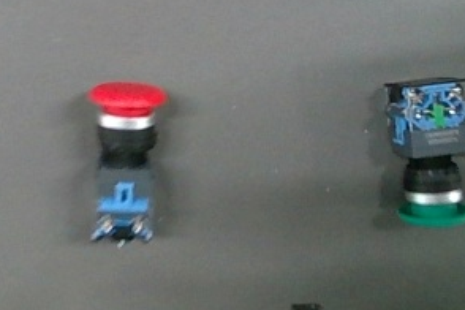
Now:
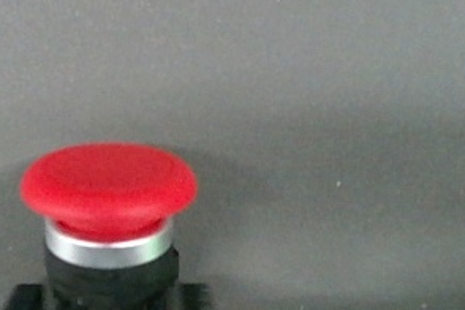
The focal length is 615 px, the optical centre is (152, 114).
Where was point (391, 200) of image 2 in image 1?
[260, 115]
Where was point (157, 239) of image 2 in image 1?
[149, 119]
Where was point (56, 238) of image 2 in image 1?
[101, 117]
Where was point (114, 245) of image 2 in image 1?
[128, 120]
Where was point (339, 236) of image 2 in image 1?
[235, 133]
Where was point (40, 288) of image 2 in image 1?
[90, 152]
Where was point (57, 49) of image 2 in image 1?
[101, 38]
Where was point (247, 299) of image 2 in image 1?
[190, 164]
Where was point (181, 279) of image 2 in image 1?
[157, 153]
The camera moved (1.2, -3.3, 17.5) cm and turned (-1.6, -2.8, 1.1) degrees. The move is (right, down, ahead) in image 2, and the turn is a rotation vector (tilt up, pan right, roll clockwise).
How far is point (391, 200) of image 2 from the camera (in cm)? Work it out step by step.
In image 1: (260, 115)
Lens distortion: small
With the camera's turn undone = (260, 115) rotated by (1.6, 2.8, -1.1) degrees = (291, 95)
Disparity in y = 95 - 200 = -105 px
Pixels from centre = 95 - 114 = -19 px
Depth = (focal length * move down - pixels from centre * move ahead) / disparity = (615 * (-3.3) - (-19) * 17.5) / (-105) = (-2029.5 - (-332.5)) / (-105) = -1697 / (-105) = 16.2 cm
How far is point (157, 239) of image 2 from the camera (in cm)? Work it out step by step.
In image 1: (149, 119)
Lens distortion: small
With the camera's turn undone = (149, 119) rotated by (1.6, 2.8, -1.1) degrees = (179, 102)
Disparity in y = 102 - 239 = -137 px
Pixels from centre = 102 - 114 = -12 px
Depth = (focal length * move down - pixels from centre * move ahead) / disparity = (615 * (-3.3) - (-12) * 17.5) / (-137) = (-2029.5 - (-210)) / (-137) = -1819.5 / (-137) = 13.3 cm
